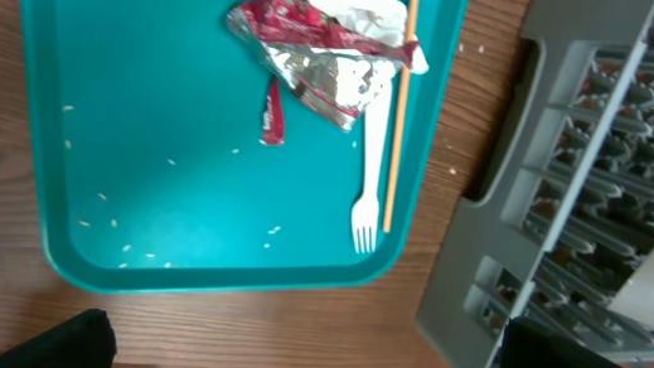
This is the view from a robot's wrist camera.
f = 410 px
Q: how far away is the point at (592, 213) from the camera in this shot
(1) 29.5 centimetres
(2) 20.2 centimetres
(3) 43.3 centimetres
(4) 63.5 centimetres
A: 3
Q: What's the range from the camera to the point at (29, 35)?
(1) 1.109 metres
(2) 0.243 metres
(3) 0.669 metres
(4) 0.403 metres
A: 2
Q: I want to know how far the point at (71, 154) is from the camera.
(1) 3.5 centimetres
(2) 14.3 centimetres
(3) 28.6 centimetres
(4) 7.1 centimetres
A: 3
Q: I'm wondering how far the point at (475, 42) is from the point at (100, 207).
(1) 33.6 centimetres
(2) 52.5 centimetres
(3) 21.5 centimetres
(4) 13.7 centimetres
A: 1
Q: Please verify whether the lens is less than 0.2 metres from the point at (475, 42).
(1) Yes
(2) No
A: 2
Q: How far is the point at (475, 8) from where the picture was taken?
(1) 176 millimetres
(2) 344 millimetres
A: 2
